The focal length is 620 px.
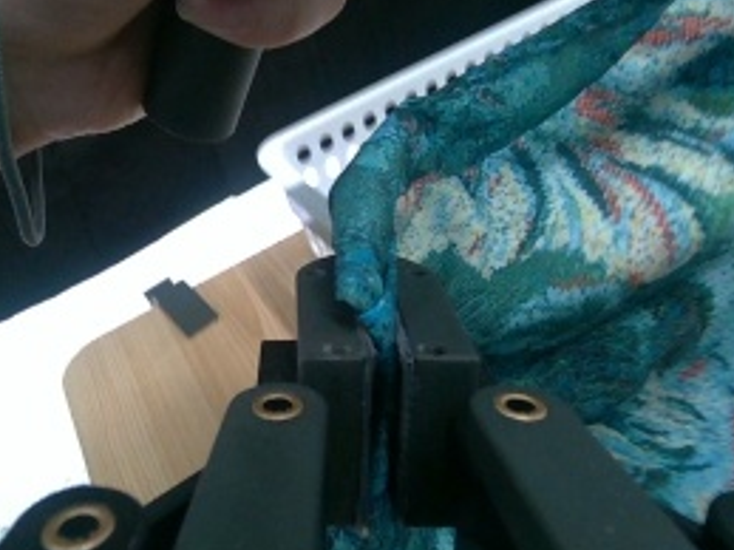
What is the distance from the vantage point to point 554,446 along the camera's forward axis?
6.6 centimetres

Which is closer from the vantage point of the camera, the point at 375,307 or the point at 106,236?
the point at 375,307

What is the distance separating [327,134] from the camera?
1.070 feet

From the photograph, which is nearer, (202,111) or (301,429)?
(301,429)

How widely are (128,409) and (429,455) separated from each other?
0.834 feet

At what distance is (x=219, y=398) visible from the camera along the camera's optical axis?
29.2 cm

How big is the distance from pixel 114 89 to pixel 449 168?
0.080 m

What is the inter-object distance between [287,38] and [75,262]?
1.027 m

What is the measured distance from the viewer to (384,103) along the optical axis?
337 millimetres

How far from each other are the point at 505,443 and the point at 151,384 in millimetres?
272

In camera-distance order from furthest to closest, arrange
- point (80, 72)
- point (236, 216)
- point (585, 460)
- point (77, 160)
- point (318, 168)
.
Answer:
point (236, 216), point (77, 160), point (318, 168), point (80, 72), point (585, 460)

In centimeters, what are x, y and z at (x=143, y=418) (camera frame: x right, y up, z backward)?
(-10.9, -6.9, -29.0)

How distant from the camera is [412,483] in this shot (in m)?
0.079

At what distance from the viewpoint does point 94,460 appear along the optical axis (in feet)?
0.905

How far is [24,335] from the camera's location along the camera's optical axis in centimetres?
103.2

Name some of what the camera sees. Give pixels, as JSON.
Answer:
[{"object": "cloth", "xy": [590, 216]}]

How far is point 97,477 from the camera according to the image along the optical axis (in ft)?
0.882

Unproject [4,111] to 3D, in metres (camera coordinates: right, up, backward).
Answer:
(-0.076, 0.034, -0.121)
